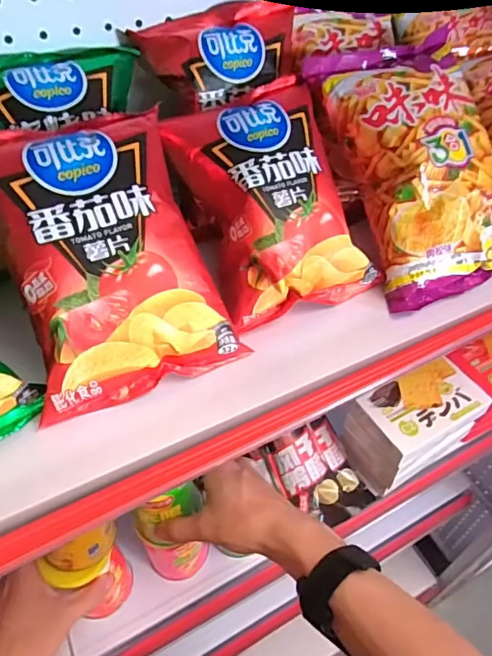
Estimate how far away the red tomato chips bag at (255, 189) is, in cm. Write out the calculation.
Opposite edges: (251, 92), (333, 304)
Real size ≈ 17.3 cm
Size in pixels = √((333 − 251)² + (304 − 92)²) = 227 px
Focal length ≈ 490 px
Depth = focal length × real size ÷ size in pixels = 490 × 17.3 ÷ 227 = 37.3 cm
